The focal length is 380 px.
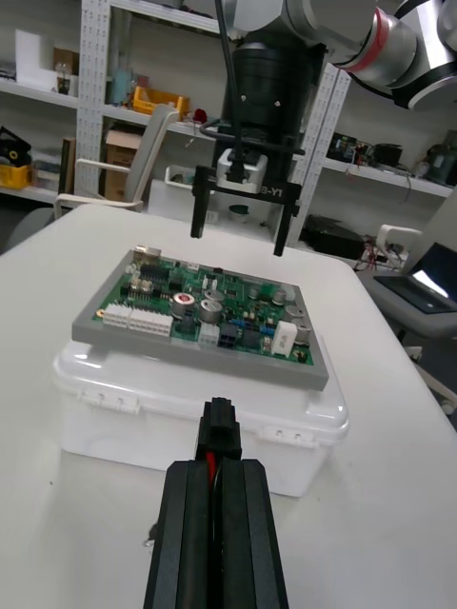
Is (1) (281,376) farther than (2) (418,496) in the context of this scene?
No

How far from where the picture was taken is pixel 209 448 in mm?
110

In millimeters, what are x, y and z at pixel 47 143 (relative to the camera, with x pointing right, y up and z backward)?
(-1317, 1186, -2739)

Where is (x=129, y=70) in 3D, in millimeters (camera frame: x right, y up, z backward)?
(-669, 1634, -2597)

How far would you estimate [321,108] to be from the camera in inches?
95.40

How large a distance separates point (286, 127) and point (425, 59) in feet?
0.74

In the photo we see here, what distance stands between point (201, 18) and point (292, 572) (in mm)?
2605

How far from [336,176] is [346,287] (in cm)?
228.5

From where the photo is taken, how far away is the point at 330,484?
14.73 inches

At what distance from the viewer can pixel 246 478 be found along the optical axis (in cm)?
9.7

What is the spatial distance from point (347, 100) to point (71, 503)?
3016mm

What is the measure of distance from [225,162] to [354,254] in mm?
2766

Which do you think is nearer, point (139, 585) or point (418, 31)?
point (139, 585)

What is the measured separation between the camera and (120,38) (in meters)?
2.42

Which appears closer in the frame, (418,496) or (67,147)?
(418,496)

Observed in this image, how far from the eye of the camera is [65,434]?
0.33 m

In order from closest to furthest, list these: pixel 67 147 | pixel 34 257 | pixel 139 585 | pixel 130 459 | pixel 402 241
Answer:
pixel 139 585, pixel 130 459, pixel 34 257, pixel 402 241, pixel 67 147

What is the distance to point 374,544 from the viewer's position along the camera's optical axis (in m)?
0.33

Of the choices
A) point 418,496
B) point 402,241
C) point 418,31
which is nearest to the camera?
point 418,496

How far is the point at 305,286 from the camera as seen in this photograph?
2.687ft

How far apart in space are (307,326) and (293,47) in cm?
26.1

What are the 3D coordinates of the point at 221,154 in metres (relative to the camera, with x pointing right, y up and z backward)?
(-0.004, 0.151, -0.379)

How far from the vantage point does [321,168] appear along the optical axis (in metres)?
2.59
